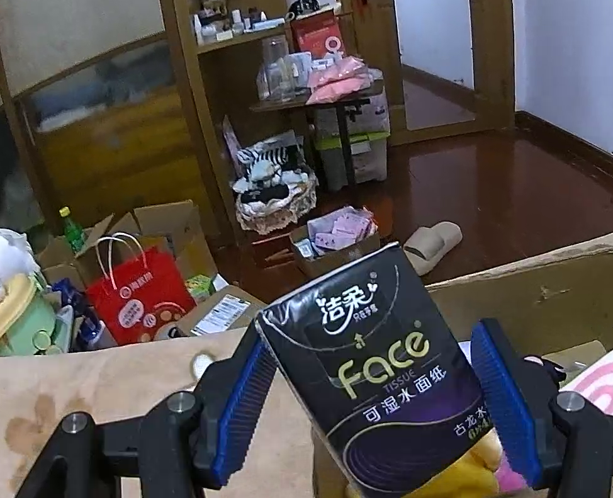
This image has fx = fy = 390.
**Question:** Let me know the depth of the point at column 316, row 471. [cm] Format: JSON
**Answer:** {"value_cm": 15.7}

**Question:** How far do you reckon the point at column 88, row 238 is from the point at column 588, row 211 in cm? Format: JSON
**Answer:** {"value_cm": 166.6}

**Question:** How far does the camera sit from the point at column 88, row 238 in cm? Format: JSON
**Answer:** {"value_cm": 97.5}

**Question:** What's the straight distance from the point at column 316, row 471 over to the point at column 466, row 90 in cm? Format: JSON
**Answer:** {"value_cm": 202.3}

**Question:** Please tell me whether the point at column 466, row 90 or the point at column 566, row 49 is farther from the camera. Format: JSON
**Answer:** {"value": "point at column 466, row 90"}

